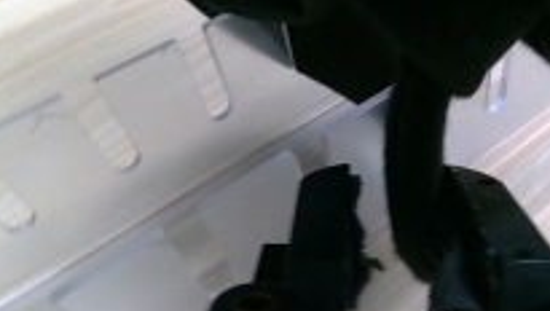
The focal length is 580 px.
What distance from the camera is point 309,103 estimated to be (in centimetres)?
24.2

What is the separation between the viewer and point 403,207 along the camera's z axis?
0.087m

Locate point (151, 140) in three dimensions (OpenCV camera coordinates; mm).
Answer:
(-41, -5, 206)

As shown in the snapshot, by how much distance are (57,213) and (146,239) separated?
2.84 inches

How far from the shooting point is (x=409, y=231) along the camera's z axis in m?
0.089

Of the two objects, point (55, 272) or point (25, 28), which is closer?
point (55, 272)

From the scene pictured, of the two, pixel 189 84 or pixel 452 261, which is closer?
pixel 452 261

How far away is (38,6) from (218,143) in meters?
0.180

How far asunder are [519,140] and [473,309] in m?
0.173

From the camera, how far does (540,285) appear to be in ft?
0.239

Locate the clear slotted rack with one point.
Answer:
(73, 175)

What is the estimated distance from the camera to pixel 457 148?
210 millimetres

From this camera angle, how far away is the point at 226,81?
21.1cm

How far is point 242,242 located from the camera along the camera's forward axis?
162 mm

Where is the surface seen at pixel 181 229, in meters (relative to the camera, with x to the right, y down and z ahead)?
(-0.023, 0.018, 0.146)

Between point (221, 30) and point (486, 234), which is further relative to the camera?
point (221, 30)

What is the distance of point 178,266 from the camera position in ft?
0.501

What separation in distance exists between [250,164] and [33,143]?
81mm
